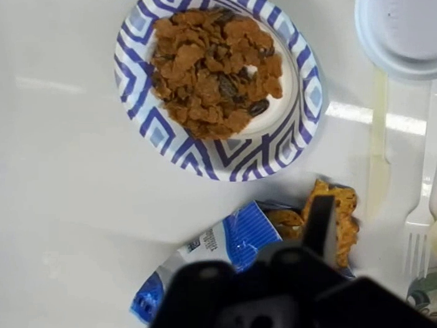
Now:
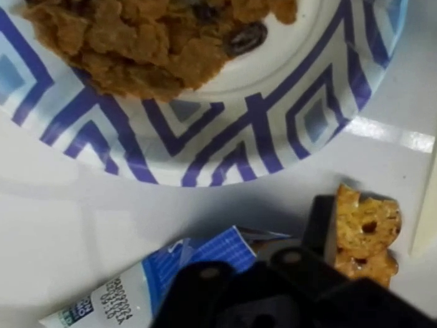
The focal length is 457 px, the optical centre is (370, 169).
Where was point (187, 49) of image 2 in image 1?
[231, 115]
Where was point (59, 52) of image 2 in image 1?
[177, 121]
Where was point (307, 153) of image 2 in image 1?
[284, 164]
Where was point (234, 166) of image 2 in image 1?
[251, 171]
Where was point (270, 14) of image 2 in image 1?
[269, 95]
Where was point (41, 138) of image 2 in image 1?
[171, 160]
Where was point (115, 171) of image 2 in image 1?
[200, 175]
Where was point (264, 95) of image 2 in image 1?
[270, 134]
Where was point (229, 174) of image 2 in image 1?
[250, 175]
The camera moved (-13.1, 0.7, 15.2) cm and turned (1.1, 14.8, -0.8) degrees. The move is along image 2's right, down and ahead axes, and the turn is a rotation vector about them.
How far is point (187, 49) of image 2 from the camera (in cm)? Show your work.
Match in image 1: (231, 115)
Lens distortion: small
Without the rotation = (231, 115) rotated by (-1.1, -14.8, 0.8) degrees = (89, 115)
Parallax in x = 89 - 187 = -98 px
Pixels from centre = 89 - 370 = -281 px
Depth = (focal length * move right - pixels from centre * move ahead) / parallax = (457 * (-13.1) - (-281) * 15.2) / (-98) = (-5986.7 - (-4271.2)) / (-98) = -1715.5 / (-98) = 17.5 cm
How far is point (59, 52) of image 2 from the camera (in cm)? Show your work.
Match in image 1: (177, 121)
Lens distortion: small
Without the rotation = (177, 121) rotated by (-1.1, -14.8, 0.8) degrees = (18, 119)
Parallax in y = 119 - 52 = 67 px
Pixels from centre = 119 - 169 = -50 px
Depth = (focal length * move down - pixels from centre * move ahead) / parallax = (457 * 0.7 - (-50) * 15.2) / 67 = (319.9 - (-760)) / 67 = 1079.9 / 67 = 16.1 cm
